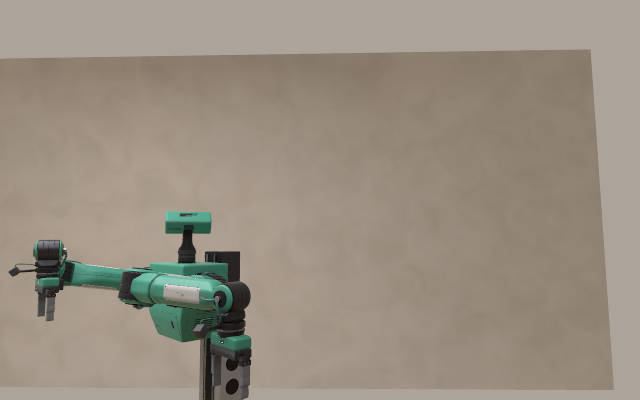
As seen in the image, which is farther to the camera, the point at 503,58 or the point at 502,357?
the point at 503,58

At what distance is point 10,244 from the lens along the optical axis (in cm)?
424.8

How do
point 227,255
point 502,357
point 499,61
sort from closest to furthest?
point 227,255 → point 502,357 → point 499,61

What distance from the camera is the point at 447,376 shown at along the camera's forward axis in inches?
157.99

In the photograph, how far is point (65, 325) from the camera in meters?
4.16

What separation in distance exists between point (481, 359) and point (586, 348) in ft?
3.19

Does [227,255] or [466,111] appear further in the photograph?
[466,111]

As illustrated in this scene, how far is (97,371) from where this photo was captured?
410.4 centimetres

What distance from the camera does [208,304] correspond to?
1.04 m

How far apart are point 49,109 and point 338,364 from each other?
12.532 feet

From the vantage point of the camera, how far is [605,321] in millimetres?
4024

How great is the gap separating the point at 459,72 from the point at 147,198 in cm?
332.8

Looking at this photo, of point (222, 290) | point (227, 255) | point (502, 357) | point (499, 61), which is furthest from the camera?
point (499, 61)

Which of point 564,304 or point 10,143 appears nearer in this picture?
point 564,304

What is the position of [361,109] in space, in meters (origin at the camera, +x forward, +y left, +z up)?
(4.288, -0.411, 0.897)

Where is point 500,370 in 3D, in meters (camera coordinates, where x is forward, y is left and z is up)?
(4.005, -1.671, -1.578)

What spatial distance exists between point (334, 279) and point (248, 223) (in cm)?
99.1

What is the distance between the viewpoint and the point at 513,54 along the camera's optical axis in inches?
169.36

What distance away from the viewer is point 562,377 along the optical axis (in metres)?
3.98

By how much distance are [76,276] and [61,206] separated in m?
2.97

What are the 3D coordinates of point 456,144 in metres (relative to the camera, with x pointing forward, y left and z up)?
(4.227, -1.333, 0.542)

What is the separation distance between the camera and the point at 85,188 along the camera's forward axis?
4.28 meters

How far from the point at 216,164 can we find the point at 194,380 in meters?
2.06
